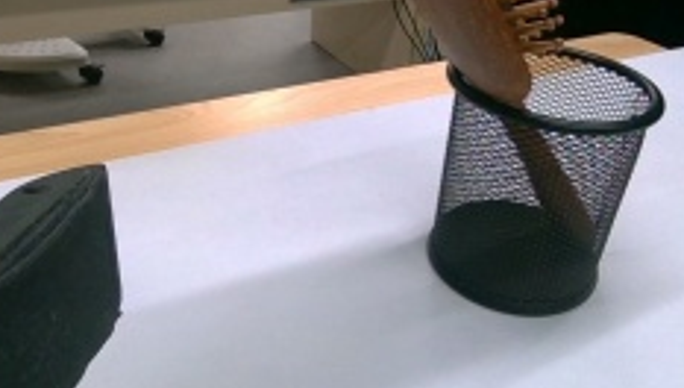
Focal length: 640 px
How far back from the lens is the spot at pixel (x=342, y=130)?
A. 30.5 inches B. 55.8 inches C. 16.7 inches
C
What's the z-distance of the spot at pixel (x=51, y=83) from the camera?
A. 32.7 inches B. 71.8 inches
B
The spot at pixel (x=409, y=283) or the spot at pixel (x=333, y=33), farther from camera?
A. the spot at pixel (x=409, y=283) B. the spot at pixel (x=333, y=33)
B
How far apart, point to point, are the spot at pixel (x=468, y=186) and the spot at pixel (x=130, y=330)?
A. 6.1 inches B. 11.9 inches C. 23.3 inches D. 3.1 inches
A
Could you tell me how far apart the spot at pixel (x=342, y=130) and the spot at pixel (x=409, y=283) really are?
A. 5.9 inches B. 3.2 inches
A
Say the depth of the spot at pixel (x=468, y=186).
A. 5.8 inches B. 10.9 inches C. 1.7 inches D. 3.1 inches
B
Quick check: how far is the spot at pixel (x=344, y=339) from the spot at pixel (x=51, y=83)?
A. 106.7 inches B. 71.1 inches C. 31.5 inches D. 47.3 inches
B
